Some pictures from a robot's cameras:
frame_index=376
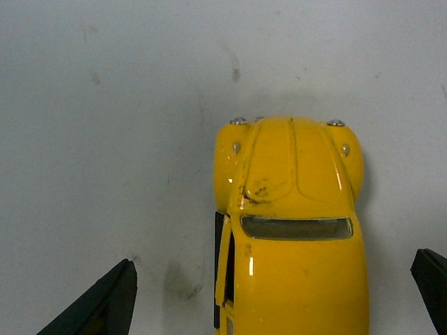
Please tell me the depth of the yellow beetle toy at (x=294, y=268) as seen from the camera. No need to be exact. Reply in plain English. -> 3 inches from the camera.
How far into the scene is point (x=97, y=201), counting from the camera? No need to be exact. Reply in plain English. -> I'd estimate 5 inches.
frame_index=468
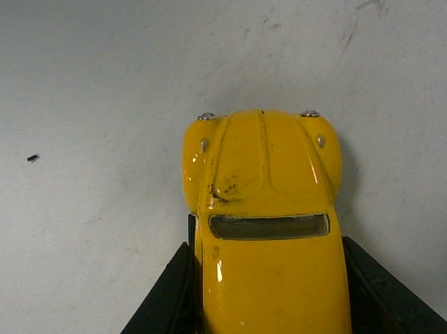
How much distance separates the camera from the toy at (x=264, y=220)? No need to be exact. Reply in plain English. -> The toy at (x=264, y=220) sits about 4 inches away.
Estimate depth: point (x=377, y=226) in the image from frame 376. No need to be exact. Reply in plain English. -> Roughly 5 inches from the viewpoint.
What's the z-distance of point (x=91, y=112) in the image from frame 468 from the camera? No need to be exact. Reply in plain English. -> Depth: 5 inches.
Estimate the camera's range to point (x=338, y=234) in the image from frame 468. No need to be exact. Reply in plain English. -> It's 3 inches away.
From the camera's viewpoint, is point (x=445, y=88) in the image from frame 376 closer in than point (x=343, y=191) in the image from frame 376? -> no
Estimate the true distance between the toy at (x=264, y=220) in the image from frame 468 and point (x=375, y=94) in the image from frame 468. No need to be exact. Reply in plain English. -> They're about 3 inches apart.
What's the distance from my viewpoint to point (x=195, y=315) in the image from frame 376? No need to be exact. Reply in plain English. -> 5 inches, roughly.
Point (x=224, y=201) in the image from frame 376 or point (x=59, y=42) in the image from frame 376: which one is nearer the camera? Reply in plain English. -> point (x=224, y=201) in the image from frame 376
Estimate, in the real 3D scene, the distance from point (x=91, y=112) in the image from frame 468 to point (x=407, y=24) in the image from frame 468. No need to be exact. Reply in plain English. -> ~5 inches
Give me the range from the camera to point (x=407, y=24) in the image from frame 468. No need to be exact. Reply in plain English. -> About 5 inches from the camera.
